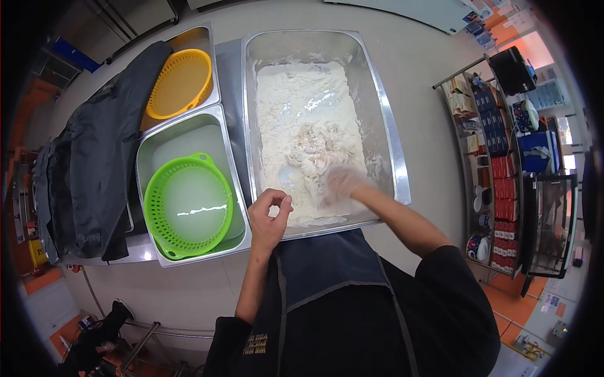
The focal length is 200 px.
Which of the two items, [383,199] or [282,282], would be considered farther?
[383,199]

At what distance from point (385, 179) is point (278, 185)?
10.87 inches

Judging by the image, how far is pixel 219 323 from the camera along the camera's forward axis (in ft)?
1.015

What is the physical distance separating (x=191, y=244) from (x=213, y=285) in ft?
3.929

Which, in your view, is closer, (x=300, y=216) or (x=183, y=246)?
(x=183, y=246)

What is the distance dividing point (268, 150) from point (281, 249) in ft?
0.874

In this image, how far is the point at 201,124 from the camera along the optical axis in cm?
40.1

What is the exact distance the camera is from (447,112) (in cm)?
148.7

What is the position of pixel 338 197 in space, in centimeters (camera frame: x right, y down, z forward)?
(7.8, 0.4, 41.4)

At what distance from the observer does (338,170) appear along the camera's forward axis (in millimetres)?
431

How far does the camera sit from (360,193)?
0.369 m

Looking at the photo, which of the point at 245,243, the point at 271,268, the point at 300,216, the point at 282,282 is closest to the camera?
the point at 282,282

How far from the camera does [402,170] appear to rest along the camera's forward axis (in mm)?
572

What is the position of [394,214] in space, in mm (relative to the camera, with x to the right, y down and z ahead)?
(178, 37, 344)

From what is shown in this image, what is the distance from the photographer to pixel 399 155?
0.573 meters

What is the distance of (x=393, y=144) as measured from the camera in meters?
0.567

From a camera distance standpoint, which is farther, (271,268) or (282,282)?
(271,268)

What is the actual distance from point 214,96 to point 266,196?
0.865 ft

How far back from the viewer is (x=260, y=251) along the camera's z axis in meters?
0.333

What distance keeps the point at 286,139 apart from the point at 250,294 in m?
0.401

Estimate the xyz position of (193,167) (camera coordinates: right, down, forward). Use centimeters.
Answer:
(-26.7, -6.9, 42.2)

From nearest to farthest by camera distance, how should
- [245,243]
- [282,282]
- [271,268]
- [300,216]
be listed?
[282,282] < [271,268] < [245,243] < [300,216]

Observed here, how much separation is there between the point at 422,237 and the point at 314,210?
27.4 centimetres
